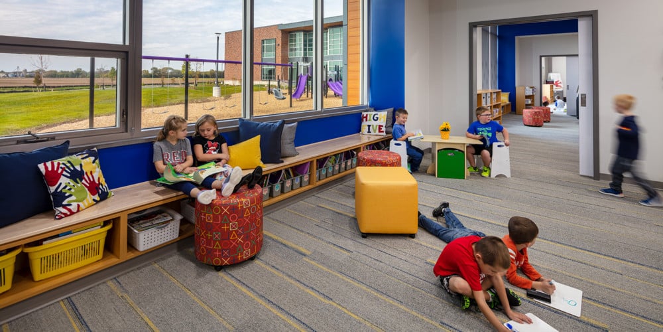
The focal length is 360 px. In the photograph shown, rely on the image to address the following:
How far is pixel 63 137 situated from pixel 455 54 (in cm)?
578

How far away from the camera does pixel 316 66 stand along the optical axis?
17.1ft

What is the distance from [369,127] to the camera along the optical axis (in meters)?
5.84

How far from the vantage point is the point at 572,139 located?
8227mm

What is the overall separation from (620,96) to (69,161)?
5.08 metres

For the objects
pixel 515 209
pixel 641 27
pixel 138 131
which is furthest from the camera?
pixel 641 27

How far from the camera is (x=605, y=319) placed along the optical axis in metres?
2.00

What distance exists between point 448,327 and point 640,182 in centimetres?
329

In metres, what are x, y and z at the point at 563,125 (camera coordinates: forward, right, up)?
(10.87, 6.95, 1.22)

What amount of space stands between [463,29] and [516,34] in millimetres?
8640

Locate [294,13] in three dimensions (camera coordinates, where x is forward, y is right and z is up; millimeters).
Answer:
(4910, -498, 2061)

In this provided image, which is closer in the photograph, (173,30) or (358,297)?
(358,297)

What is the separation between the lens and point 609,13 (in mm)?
4680

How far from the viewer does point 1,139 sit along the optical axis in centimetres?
244

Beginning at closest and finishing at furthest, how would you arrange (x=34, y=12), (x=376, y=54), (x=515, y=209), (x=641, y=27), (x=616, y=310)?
1. (x=616, y=310)
2. (x=34, y=12)
3. (x=515, y=209)
4. (x=641, y=27)
5. (x=376, y=54)

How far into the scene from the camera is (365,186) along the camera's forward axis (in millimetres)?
2988

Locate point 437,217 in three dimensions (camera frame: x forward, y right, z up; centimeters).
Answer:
(353, 104, -50)

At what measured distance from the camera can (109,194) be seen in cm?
261

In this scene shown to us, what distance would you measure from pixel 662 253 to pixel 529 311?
60.3 inches

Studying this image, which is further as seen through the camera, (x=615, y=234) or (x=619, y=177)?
(x=619, y=177)

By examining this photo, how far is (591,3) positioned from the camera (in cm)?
482

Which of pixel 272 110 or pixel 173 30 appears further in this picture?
pixel 272 110

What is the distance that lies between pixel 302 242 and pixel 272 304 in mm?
881
